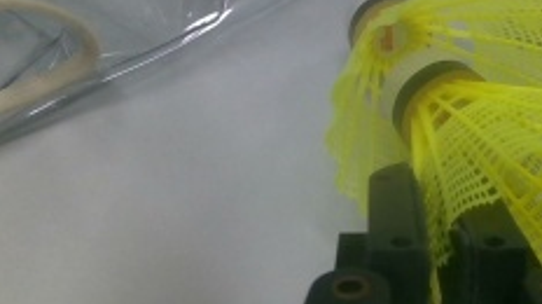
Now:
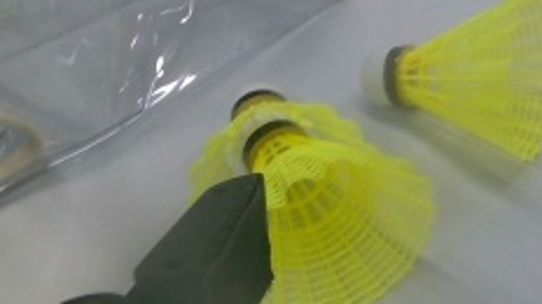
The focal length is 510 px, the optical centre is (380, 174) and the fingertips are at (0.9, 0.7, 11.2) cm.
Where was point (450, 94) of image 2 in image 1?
out of view
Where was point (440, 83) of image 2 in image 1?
out of view
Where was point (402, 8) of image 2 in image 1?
out of view
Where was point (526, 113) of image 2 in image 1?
out of view
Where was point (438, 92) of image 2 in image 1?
out of view
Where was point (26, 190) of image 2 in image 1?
[79, 107]
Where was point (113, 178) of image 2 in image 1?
[182, 100]
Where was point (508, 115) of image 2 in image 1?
out of view
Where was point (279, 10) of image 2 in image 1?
out of view
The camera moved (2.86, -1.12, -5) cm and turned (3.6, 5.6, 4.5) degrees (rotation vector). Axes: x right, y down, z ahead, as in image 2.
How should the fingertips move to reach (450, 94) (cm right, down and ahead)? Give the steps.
Same point in image 1: out of view, so can't triangulate
Estimated depth ≈ 20.4 cm
Right of the camera = (x - centre x) * depth / focal length = (450 - 380) * 20.4 / 510 = 2.8 cm
Down from the camera = (y - centre y) * depth / focal length = (94 - 174) * 20.4 / 510 = -3.2 cm
From the fingertips = (right, down, depth) - fingertips = (2.8, -3.2, 20.4) - (0.9, 0.7, 11.2) = (1.9, -3.9, 9.2) cm
Would closing now pinch that exact spot? no
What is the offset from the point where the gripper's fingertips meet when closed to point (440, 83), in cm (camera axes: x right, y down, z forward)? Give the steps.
Same point in image 1: out of view, so can't triangulate
Estimated depth ≈ 20.4 cm
Right of the camera = (x - centre x) * depth / focal length = (440 - 380) * 20.4 / 510 = 2.4 cm
Down from the camera = (y - centre y) * depth / focal length = (83 - 174) * 20.4 / 510 = -3.6 cm
From the fingertips = (right, down, depth) - fingertips = (2.4, -3.6, 20.4) - (0.9, 0.7, 11.2) = (1.5, -4.3, 9.2) cm
Would closing now pinch that exact spot? no
